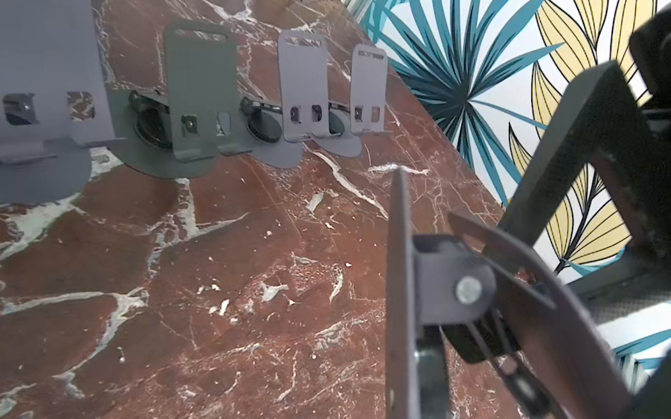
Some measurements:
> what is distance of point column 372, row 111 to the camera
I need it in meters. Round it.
Roughly 0.47 meters.
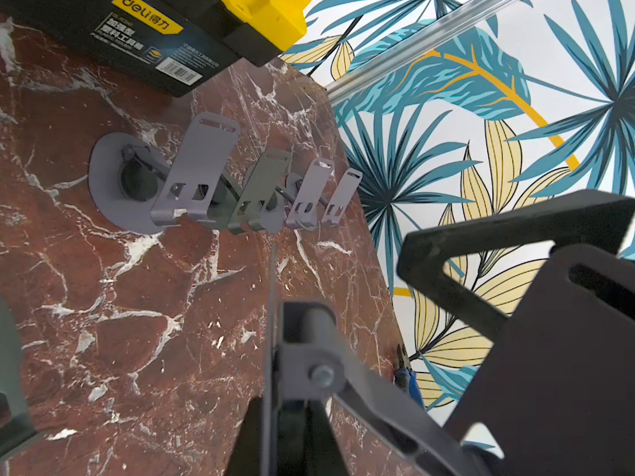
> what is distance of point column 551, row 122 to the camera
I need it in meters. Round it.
Roughly 0.69 meters.
